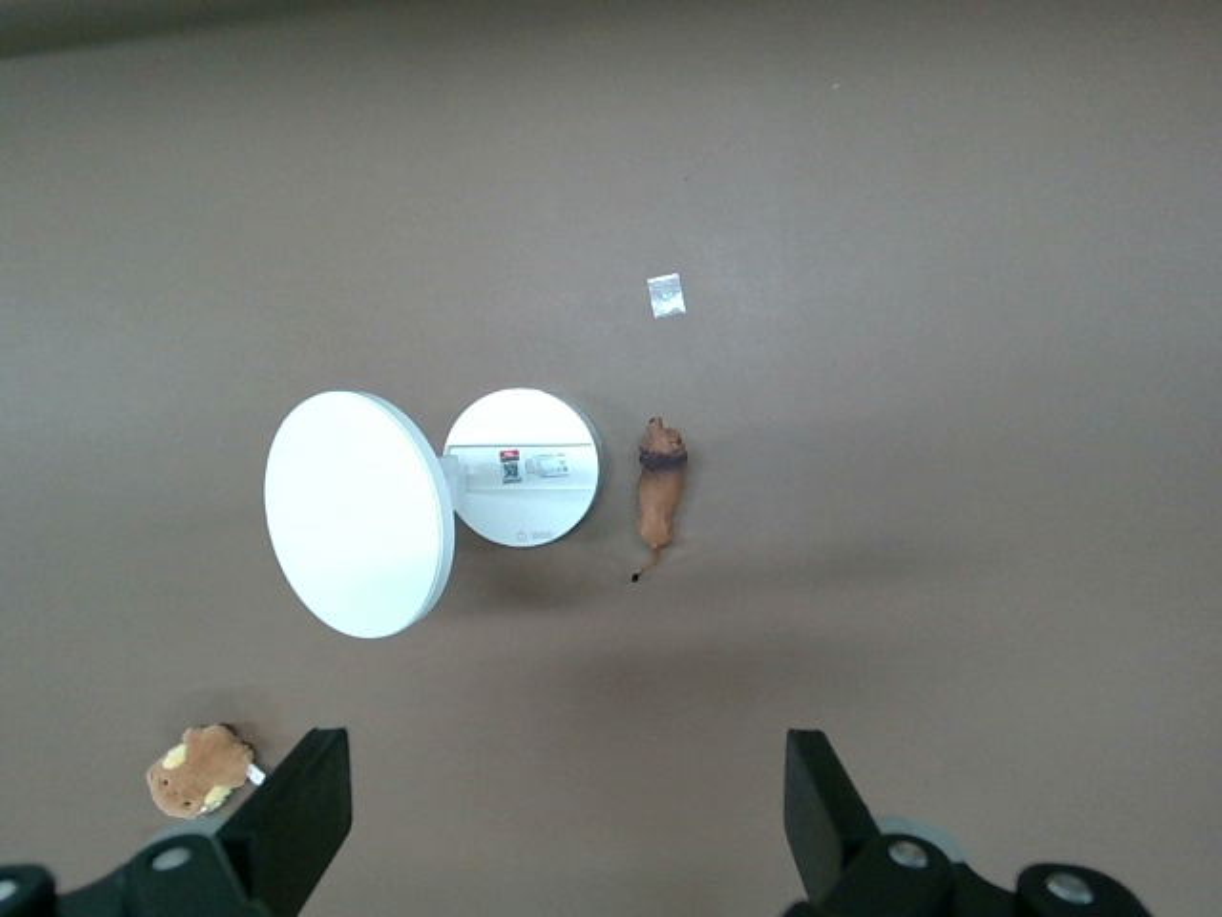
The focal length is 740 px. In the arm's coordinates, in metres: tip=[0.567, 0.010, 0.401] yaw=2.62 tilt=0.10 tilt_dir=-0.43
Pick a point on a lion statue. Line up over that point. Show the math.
Lion statue: at (659, 495)
Spot straight below the gripper: (656, 505)
Offset right in the image: about 0.003 m
Offset up in the image: about 0.007 m
Image right, in the arm's axes = (cos(yaw), sin(yaw)) = (cos(2.62), sin(2.62)) = (-0.867, 0.498)
Image up, in the arm's axes = (-sin(yaw), cos(yaw)) = (-0.498, -0.867)
Move = offset right * image right + offset up * image up = 0.003 * (-0.867, 0.498) + 0.007 * (-0.498, -0.867) = (-0.006, -0.005) m
Target = tip + move = (0.567, 0.010) + (-0.006, -0.005) = (0.561, 0.005) m
Length of the move = sqrt((-0.006)^2 + (-0.005)^2) = 0.008 m
Lined up already (within 0.02 m)? 0.008 < 0.02, so yes
